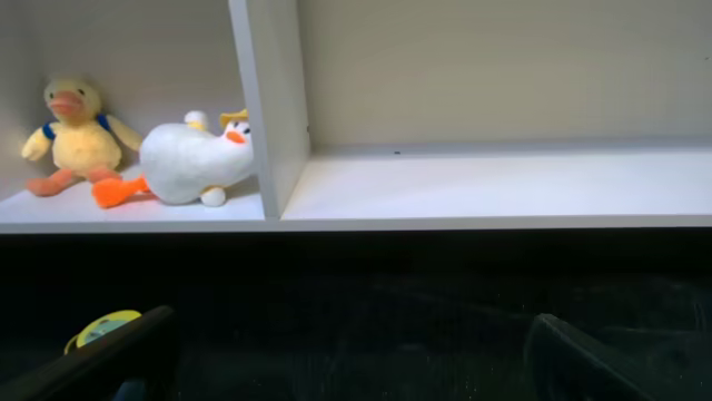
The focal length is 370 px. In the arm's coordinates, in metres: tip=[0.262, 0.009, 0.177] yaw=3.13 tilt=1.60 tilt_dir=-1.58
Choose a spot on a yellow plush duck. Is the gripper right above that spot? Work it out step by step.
Yellow plush duck: at (78, 137)
Where the gripper would land: below the image
Error right in the image ≈ -0.312 m
Error up in the image ≈ 0.306 m
Image right, in the arm's axes = (cos(yaw), sin(yaw)) = (cos(3.13), sin(3.13)) = (-1.000, 0.012)
Image up, in the arm's axes = (-sin(yaw), cos(yaw)) = (-0.012, -1.000)
Move = error right · image right + error up · image up = -0.312 · (-1.000, 0.012) + 0.306 · (-0.012, -1.000) = (0.308, -0.310) m
Goal = tip + move = (0.262, 0.009) + (0.308, -0.310) = (0.570, -0.301) m
Length of the move = √(0.308² + (-0.310)²) = 0.437 m
Lined up (within 0.02 m)? 0.437 ≥ 0.02, so no
